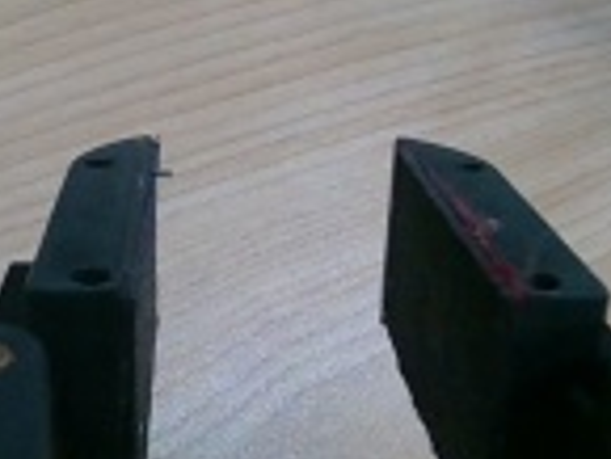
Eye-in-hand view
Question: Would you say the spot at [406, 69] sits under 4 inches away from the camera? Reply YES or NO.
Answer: NO

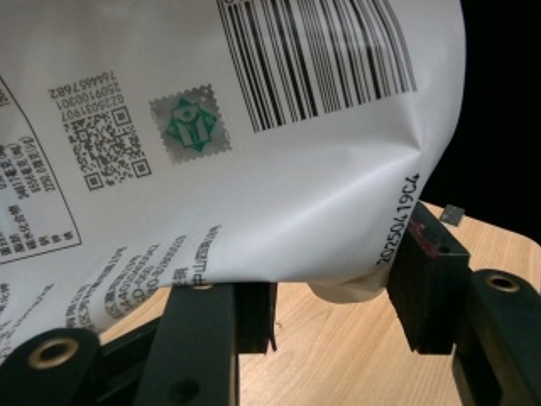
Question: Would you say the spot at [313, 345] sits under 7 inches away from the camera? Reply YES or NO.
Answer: NO

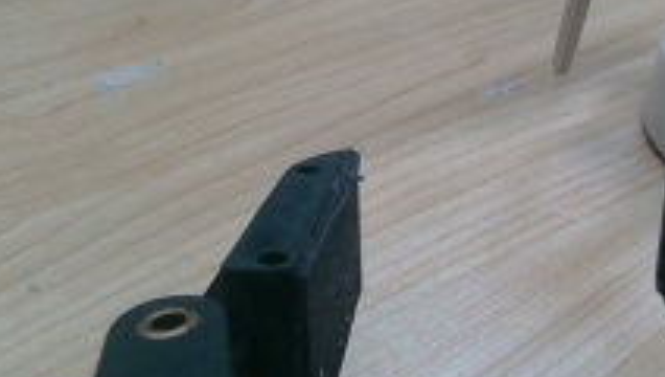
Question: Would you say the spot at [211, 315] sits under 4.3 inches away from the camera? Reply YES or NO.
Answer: YES

